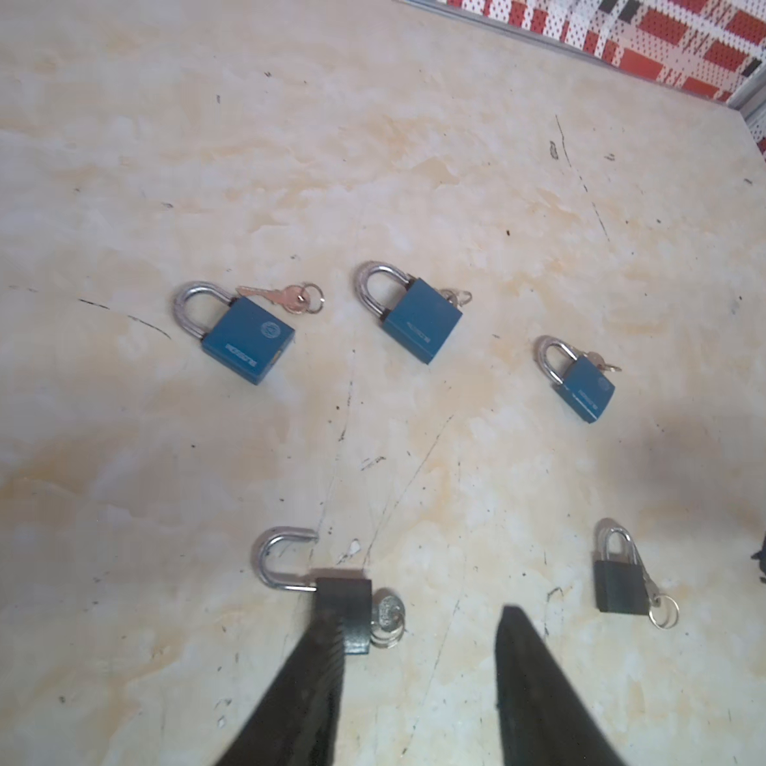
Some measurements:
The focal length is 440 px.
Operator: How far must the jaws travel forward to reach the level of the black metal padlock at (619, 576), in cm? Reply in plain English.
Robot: 14cm along the approach axis.
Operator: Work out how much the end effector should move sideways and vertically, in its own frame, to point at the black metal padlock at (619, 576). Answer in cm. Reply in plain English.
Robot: It's 13cm right and 14cm down in the gripper's frame.
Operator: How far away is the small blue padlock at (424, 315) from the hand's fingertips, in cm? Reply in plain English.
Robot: The small blue padlock at (424, 315) is 21cm away.
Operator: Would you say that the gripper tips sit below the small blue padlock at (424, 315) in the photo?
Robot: Yes.
